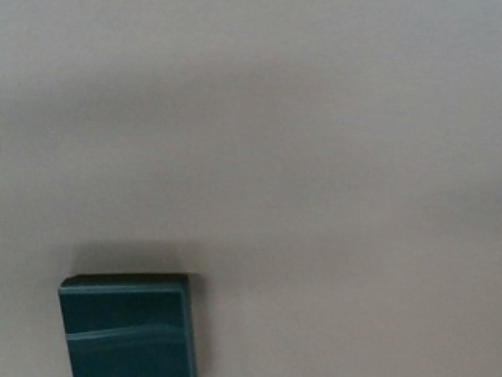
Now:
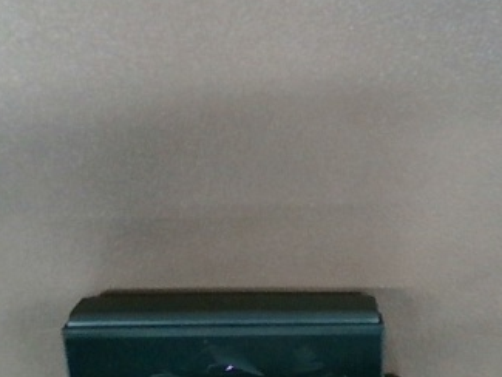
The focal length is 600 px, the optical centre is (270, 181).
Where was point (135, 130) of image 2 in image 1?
[96, 207]
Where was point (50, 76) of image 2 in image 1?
[61, 184]
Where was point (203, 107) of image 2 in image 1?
[123, 199]
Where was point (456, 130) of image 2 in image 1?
[225, 214]
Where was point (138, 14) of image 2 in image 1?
[97, 162]
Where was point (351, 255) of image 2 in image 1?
[185, 261]
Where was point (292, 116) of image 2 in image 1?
[159, 205]
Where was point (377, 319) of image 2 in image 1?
[188, 288]
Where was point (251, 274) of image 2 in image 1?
[144, 267]
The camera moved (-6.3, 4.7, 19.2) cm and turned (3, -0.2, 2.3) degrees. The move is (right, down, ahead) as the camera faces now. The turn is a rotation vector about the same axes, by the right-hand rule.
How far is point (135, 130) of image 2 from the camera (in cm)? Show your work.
In image 1: (96, 207)
Lens distortion: small
Without the rotation = (96, 207) rotated by (-3, 0.2, -2.3) degrees = (99, 245)
Parallax in y = 245 - 130 = 115 px
Pixels from centre = 245 - 181 = 64 px
Depth = (focal length * move down - pixels from centre * move ahead) / parallax = (600 * 4.7 - 64 * 19.2) / 115 = (2820 - 1228.8) / 115 = 1591.2 / 115 = 13.8 cm
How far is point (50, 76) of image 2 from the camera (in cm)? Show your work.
In image 1: (61, 184)
Lens distortion: small
Without the rotation = (61, 184) rotated by (-3, 0.2, -2.3) degrees = (64, 224)
Parallax in y = 224 - 76 = 148 px
Pixels from centre = 224 - 181 = 43 px
Depth = (focal length * move down - pixels from centre * move ahead) / parallax = (600 * 4.7 - 43 * 19.2) / 148 = (2820 - 825.6) / 148 = 1994.4 / 148 = 13.5 cm
